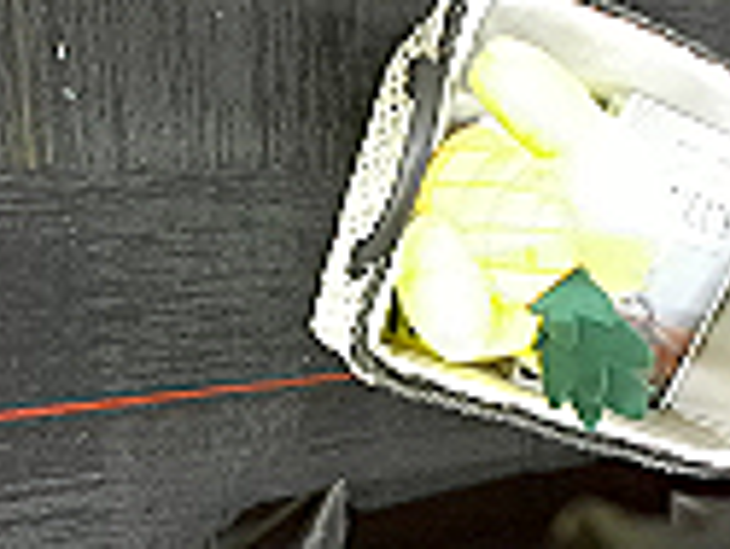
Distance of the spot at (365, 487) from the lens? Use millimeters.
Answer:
503 mm.
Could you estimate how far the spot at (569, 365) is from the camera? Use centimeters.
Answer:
26 cm.
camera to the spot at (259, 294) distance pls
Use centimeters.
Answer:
48 cm.
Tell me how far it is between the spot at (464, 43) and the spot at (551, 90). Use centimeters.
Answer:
7 cm.
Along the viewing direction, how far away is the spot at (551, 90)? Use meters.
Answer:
0.30 m.
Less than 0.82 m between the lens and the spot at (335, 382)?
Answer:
Yes.
